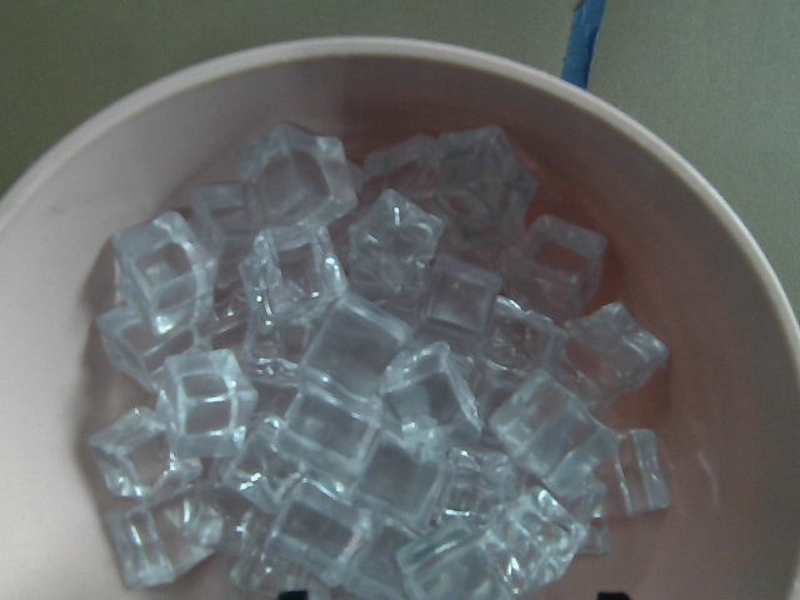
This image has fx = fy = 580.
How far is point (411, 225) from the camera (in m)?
0.152
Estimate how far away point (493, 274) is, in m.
0.162
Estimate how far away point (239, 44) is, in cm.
20.6
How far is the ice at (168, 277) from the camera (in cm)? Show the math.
Real span ≈ 2.9 cm
Opposite edges: (146, 223), (187, 323)
Span in the image = sqrt((187 - 146)^2 + (323 - 223)^2) = 108 px
Distance from the camera = focal length * real span / span in the image = 580 * 2.9 / 108 = 15.6 cm
